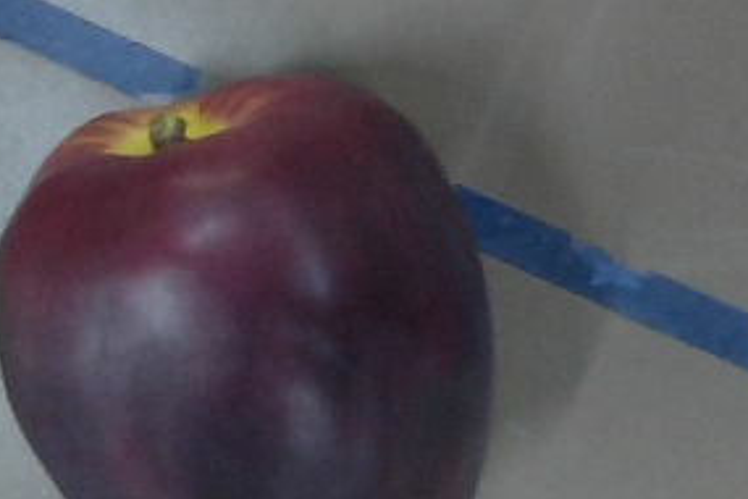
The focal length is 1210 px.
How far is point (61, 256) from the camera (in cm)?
16.7
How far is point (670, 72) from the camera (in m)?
0.209
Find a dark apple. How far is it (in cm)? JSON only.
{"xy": [240, 305], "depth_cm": 16.0}
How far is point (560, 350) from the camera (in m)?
0.223
